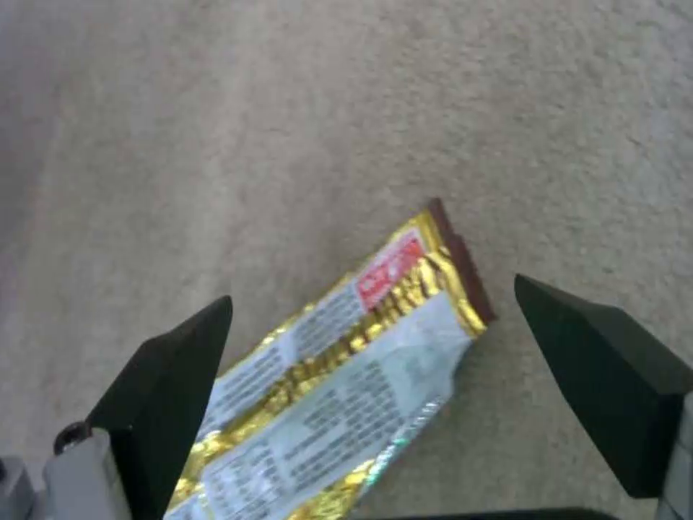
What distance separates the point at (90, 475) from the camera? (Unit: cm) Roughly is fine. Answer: Approx. 6 cm.
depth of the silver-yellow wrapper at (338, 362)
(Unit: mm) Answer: Approx. 164 mm.
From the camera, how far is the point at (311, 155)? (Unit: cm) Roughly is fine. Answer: Approx. 19 cm.
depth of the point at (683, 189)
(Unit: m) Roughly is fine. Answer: Approx. 0.15 m.
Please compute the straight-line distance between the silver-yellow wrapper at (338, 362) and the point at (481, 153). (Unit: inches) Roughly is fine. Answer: Approx. 4 in.
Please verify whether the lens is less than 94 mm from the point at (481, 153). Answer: No.
